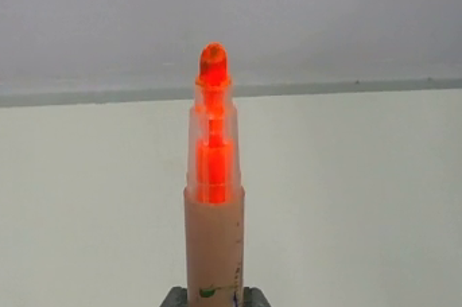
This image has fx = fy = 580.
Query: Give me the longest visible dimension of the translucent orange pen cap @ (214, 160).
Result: Approx. 2.6 cm
